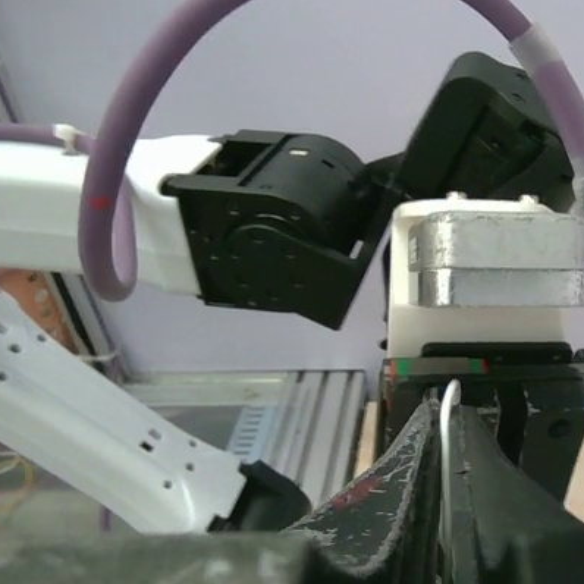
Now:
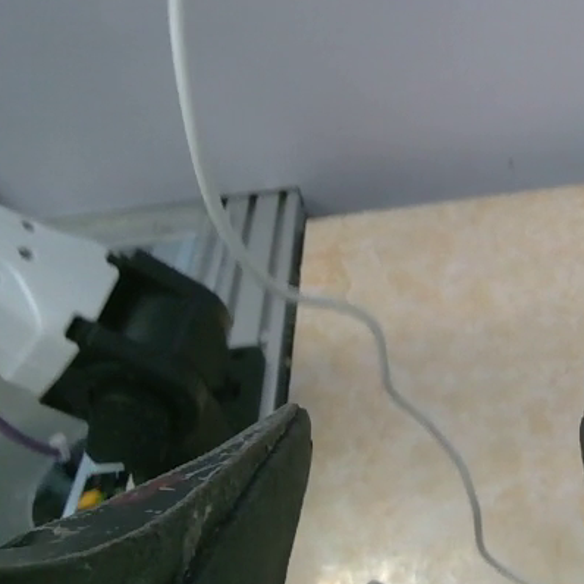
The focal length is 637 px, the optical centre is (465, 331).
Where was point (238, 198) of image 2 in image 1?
[314, 373]
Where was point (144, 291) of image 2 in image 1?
[258, 493]
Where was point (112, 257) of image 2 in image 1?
[242, 468]
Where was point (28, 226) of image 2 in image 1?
[193, 444]
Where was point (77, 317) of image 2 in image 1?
[216, 516]
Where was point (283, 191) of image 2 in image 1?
[351, 371]
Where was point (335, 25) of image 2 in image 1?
hidden
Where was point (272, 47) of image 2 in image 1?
hidden
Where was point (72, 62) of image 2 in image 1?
hidden
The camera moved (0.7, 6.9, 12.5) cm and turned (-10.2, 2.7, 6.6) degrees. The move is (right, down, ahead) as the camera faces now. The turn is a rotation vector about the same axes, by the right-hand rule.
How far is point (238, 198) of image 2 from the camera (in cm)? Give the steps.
Match in image 1: (314, 373)
Lens distortion: small
With the camera's turn undone = (314, 373) rotated by (10.2, -2.7, -6.6) degrees = (281, 278)
Parallax in y = 278 − 198 = 80 px
Pixels from centre = 278 − 331 = -53 px
Depth = (focal length × move down − pixels from centre × move ahead) / parallax = (637 × 6.9 − (-53) × 12.5) / 80 = (4395.3 − (-662.5)) / 80 = 5057.8 / 80 = 63.2 cm
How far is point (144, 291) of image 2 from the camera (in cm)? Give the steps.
Match in image 1: (258, 493)
Lens distortion: small
With the camera's turn undone = (258, 493) rotated by (10.2, -2.7, -6.6) degrees = (245, 402)
Parallax in y = 402 − 291 = 111 px
Pixels from centre = 402 − 331 = 71 px
Depth = (focal length × move down − pixels from centre × move ahead) / parallax = (637 × 6.9 − 71 × 12.5) / 111 = (4395.3 − 887.5) / 111 = 3507.8 / 111 = 31.6 cm
